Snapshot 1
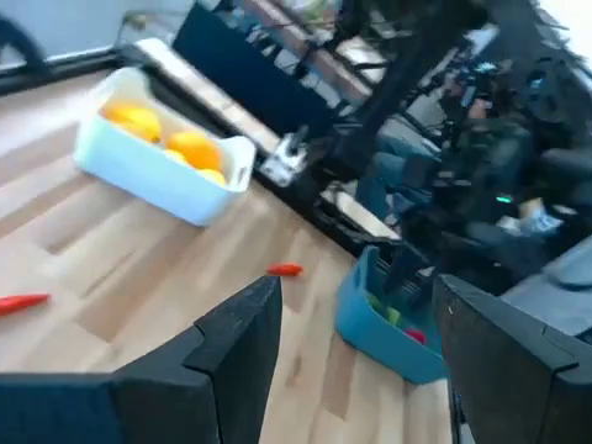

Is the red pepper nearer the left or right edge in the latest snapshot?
Left.
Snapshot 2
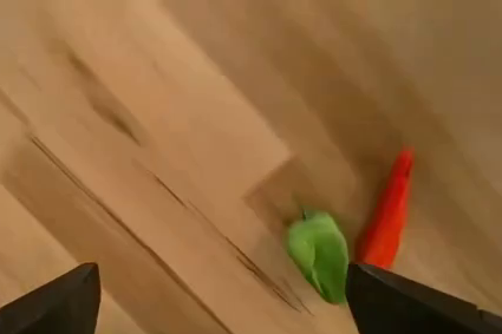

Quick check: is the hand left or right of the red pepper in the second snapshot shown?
Left.
